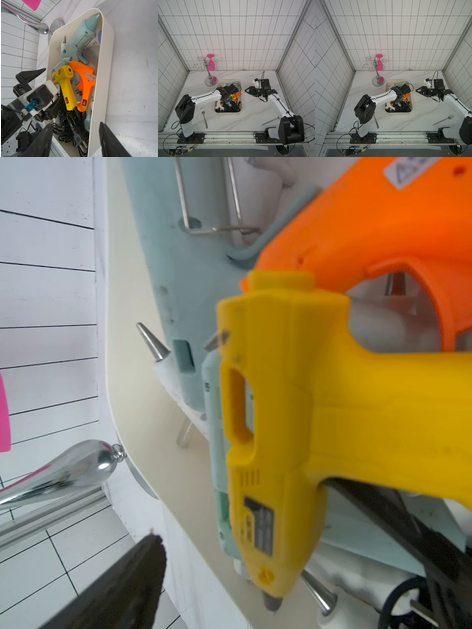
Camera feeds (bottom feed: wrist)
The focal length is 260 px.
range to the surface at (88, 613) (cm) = 7
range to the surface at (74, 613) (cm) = 7
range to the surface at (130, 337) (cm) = 22
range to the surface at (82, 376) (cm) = 47
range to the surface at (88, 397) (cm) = 50
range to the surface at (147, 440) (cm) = 23
